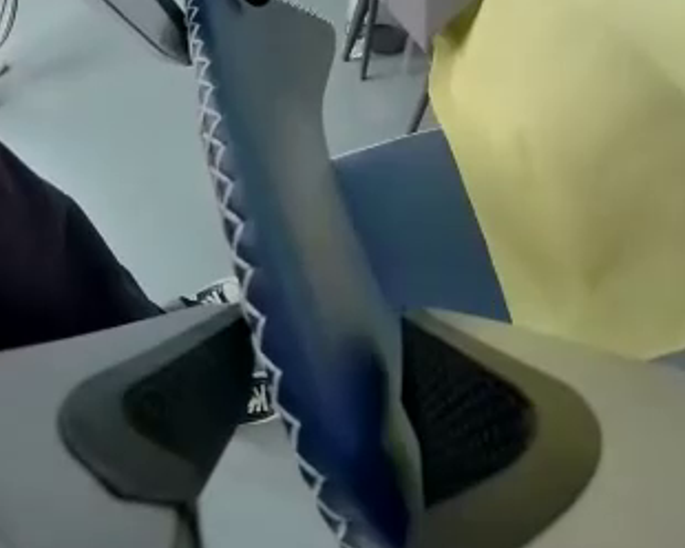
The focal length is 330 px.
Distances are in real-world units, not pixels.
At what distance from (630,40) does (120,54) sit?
5.893 feet

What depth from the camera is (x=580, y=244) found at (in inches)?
17.32

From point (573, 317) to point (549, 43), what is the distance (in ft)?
1.31

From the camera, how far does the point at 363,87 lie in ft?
3.61

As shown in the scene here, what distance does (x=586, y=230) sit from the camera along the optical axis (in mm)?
427

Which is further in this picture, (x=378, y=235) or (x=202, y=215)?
(x=202, y=215)

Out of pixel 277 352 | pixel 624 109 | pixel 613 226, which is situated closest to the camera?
pixel 277 352

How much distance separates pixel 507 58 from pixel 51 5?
99.11 inches

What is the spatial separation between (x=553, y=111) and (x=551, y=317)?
30.7cm

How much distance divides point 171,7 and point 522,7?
0.49 metres

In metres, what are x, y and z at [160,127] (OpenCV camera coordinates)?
(-0.698, -0.509, 1.067)

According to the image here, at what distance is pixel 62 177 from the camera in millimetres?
1010

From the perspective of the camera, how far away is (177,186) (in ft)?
3.38

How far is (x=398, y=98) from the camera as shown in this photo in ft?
3.60

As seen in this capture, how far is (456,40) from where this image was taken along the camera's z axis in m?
0.51

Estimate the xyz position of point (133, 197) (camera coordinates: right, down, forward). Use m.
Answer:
(-0.716, -0.216, 1.014)

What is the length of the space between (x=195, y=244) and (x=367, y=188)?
68.5cm

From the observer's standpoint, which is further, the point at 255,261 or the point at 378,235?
the point at 378,235

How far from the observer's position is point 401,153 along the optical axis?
545 mm

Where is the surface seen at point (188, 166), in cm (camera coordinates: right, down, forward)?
(-53.7, -34.3, 104.9)

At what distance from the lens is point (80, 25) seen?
1144 mm

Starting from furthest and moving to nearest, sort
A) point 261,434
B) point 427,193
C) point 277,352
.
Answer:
1. point 261,434
2. point 427,193
3. point 277,352

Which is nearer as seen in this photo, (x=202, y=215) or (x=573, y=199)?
(x=573, y=199)
